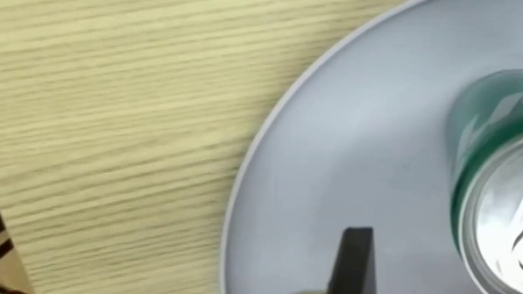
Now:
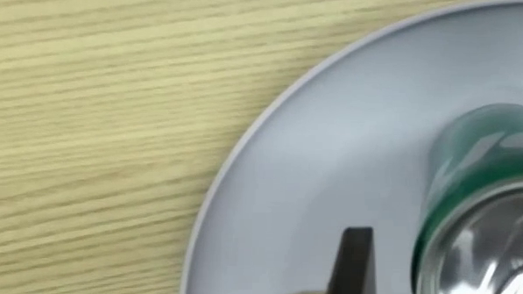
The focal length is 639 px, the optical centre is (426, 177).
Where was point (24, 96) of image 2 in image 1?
[69, 70]
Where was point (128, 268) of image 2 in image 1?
[168, 229]
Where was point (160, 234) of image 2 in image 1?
[198, 196]
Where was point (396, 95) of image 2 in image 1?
[416, 63]
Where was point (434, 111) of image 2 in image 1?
[450, 78]
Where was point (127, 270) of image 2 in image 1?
[167, 230]
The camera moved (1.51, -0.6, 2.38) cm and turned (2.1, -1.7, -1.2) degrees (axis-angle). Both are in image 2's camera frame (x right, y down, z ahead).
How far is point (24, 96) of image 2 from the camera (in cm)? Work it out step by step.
In image 1: (69, 70)
Lens distortion: small
Without the rotation = (69, 70) rotated by (-2.1, 1.7, 1.2) degrees = (97, 88)
Parallax in x = 97 − 24 = 73 px
Pixels from centre = 97 − 426 = -329 px
Depth = (focal length × move right − pixels from centre × move ahead) ÷ parallax = (639 × 1.51 − (-329) × 2.38) ÷ 73 = (964.89 − (-783.02)) ÷ 73 = 1747.91 ÷ 73 = 23.9 cm
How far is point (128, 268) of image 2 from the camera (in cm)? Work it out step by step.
In image 1: (168, 229)
Lens distortion: small
Without the rotation = (168, 229) rotated by (-2.1, 1.7, 1.2) degrees = (188, 247)
Parallax in x = 188 − 128 = 60 px
Pixels from centre = 188 − 426 = -238 px
Depth = (focal length × move right − pixels from centre × move ahead) ÷ parallax = (639 × 1.51 − (-238) × 2.38) ÷ 60 = (964.89 − (-566.44)) ÷ 60 = 1531.33 ÷ 60 = 25.5 cm
